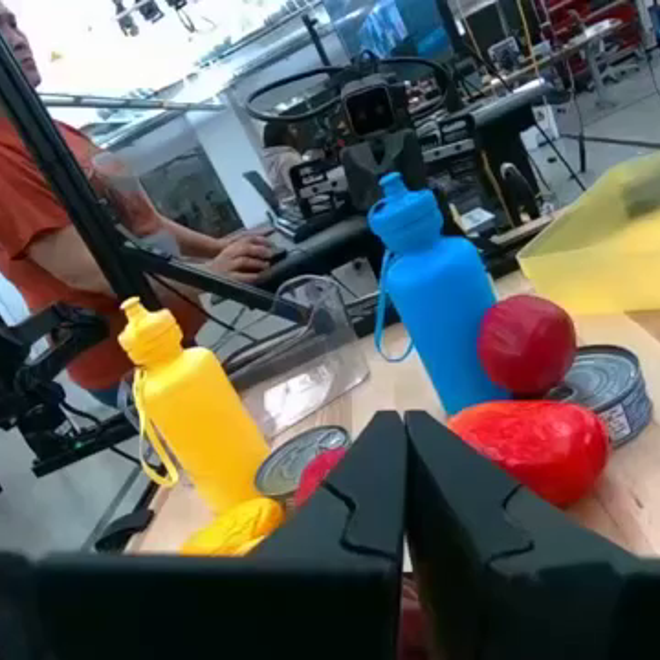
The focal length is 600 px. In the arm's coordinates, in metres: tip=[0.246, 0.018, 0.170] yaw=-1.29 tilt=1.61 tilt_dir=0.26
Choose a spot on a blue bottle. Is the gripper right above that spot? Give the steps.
Blue bottle: pixel (437, 283)
Spot straight below the gripper: below the image
Offset right in the image: about 0.027 m
Offset up in the image: about 0.317 m
Image right, in the arm's axes = (cos(yaw), sin(yaw)) = (cos(-1.29), sin(-1.29)) = (0.277, -0.961)
Image up, in the arm's axes = (-sin(yaw), cos(yaw)) = (0.961, 0.277)
Move = offset right * image right + offset up * image up = 0.027 * (0.277, -0.961) + 0.317 * (0.961, 0.277) = (0.312, 0.062) m
Target = tip + move = (0.246, 0.018) + (0.312, 0.062) = (0.558, 0.080) m
Distance to move = sqrt(0.312^2 + 0.062^2) = 0.318 m
Lined up (within 0.02 m)? 0.318 >= 0.02, so no
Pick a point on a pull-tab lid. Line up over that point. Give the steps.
Pull-tab lid: pixel (404, 213)
Spot straight below the gripper: below the image
Offset right in the image: about 0.026 m
Offset up in the image: about 0.328 m
Image right, in the arm's axes = (cos(yaw), sin(yaw)) = (cos(-1.29), sin(-1.29)) = (0.277, -0.961)
Image up, in the arm's axes = (-sin(yaw), cos(yaw)) = (0.961, 0.277)
Move = offset right * image right + offset up * image up = 0.026 * (0.277, -0.961) + 0.328 * (0.961, 0.277) = (0.322, 0.066) m
Target = tip + move = (0.246, 0.018) + (0.322, 0.066) = (0.568, 0.084) m
Distance to move = sqrt(0.322^2 + 0.066^2) = 0.329 m
Lined up to begin with (within 0.02 m)? 0.329 >= 0.02, so no
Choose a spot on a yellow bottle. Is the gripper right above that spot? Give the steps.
Yellow bottle: pixel (191, 411)
Spot straight below the gripper: below the image
Offset right in the image: about -0.189 m
Offset up in the image: about 0.332 m
Image right, in the arm's axes = (cos(yaw), sin(yaw)) = (cos(-1.29), sin(-1.29)) = (0.277, -0.961)
Image up, in the arm's axes = (-sin(yaw), cos(yaw)) = (0.961, 0.277)
Move = offset right * image right + offset up * image up = -0.189 * (0.277, -0.961) + 0.332 * (0.961, 0.277) = (0.267, 0.274) m
Target = tip + move = (0.246, 0.018) + (0.267, 0.274) = (0.513, 0.292) m
Distance to move = sqrt(0.267^2 + 0.274^2) = 0.383 m
Lined up (within 0.02 m)? 0.383 >= 0.02, so no
